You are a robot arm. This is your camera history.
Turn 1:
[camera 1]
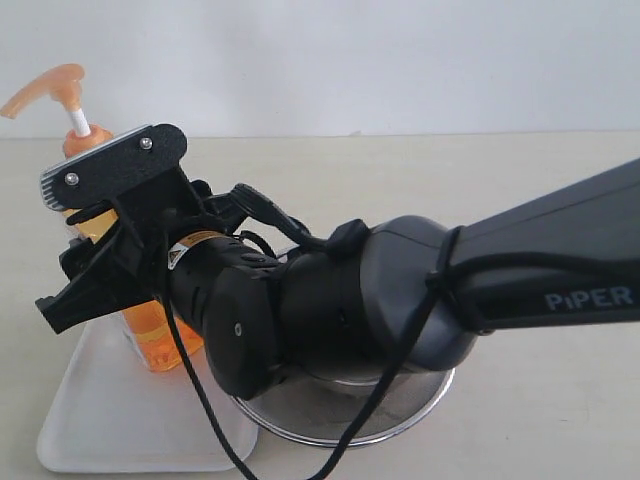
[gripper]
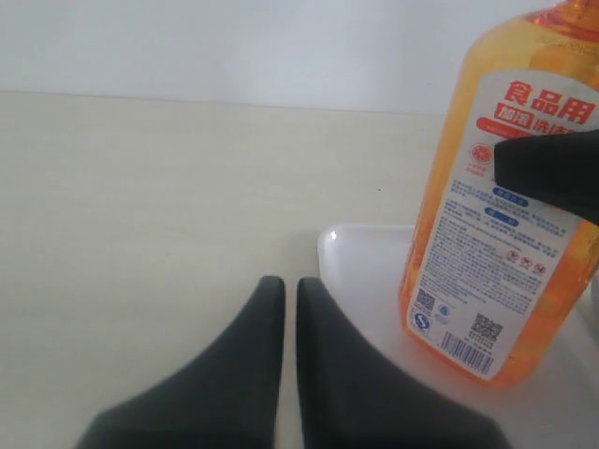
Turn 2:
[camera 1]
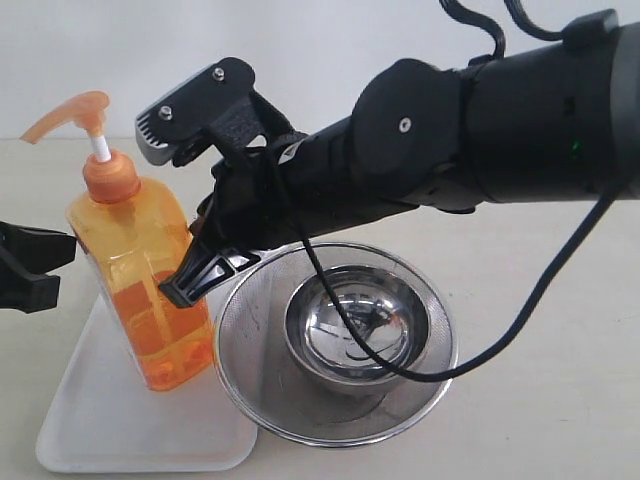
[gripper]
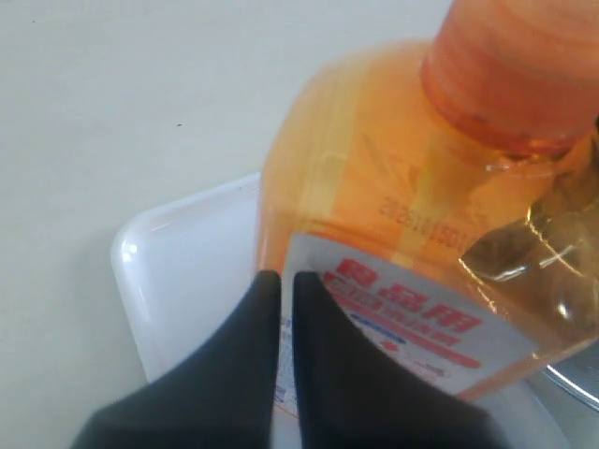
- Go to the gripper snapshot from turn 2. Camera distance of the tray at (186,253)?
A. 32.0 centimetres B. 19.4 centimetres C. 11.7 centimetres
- A
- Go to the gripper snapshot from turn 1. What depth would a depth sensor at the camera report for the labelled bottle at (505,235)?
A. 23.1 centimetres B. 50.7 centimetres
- A
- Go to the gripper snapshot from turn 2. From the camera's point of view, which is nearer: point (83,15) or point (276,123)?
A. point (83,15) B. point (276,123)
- B
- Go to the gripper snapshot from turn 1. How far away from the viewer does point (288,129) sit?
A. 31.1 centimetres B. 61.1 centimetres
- B
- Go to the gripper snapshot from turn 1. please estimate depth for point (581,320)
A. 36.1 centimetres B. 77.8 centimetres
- A
